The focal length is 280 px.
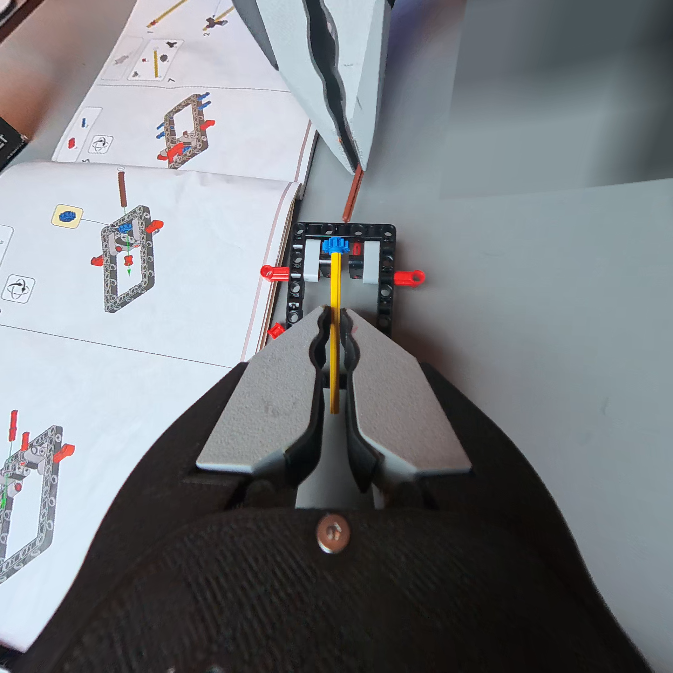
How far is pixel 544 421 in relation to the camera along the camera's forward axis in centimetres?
14.3

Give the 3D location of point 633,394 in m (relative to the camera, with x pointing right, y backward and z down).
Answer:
(0.152, -0.145, 0.030)

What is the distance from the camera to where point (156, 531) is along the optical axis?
0.175 feet

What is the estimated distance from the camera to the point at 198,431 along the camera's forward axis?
72mm

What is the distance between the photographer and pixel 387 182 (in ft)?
0.630

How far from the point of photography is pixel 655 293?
160mm

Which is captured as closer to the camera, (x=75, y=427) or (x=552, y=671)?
(x=552, y=671)

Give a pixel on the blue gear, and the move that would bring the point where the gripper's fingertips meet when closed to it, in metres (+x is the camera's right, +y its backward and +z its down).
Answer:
[335,244], offset (0.000, 0.009, -0.031)

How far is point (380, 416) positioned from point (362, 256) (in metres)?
0.098

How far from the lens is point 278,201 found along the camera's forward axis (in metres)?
0.176

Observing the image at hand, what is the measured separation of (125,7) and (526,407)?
1.561ft

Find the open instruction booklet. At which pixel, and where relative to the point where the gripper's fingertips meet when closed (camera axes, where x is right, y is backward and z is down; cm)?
(145,346), offset (-11.0, -1.0, 2.1)

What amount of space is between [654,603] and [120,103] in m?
0.436

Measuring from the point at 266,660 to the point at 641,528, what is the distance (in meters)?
0.178

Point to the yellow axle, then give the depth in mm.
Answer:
(335, 284), 144 mm

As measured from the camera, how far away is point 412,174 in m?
0.193

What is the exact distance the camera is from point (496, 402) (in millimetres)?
147

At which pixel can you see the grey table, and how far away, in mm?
[510,327], 159 mm

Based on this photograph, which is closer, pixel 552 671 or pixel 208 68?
pixel 552 671

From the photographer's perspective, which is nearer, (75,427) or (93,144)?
(75,427)

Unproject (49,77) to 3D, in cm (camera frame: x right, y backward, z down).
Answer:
(-24.9, -24.4, -22.4)
